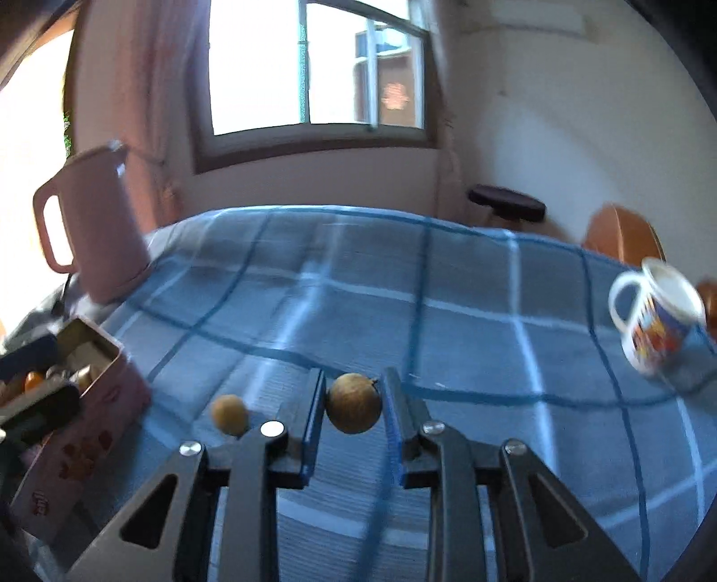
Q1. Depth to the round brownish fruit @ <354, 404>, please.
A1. 107 mm

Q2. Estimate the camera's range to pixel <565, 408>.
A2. 146 mm

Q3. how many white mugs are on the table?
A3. just one

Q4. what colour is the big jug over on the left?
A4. a dusty pink

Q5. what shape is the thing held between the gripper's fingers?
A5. it's round, like a little ball.

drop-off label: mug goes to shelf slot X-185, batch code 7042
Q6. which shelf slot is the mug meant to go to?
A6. slot X-185

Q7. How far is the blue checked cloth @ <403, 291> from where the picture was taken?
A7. 265 mm

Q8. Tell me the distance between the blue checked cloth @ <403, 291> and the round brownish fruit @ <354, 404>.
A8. 175 mm

